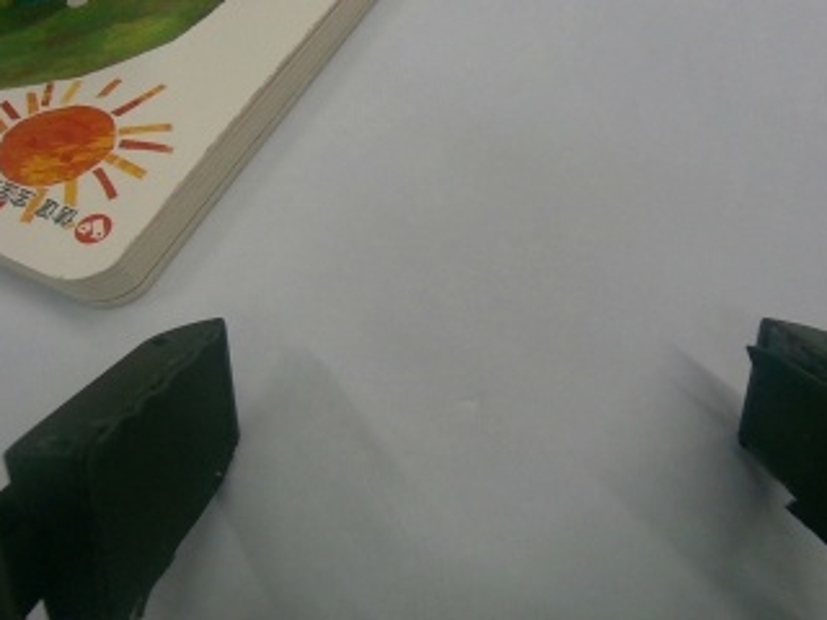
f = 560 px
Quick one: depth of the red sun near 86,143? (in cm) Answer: It's about 11.2 centimeters away.
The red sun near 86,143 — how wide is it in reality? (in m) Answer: Roughly 0.022 meters.
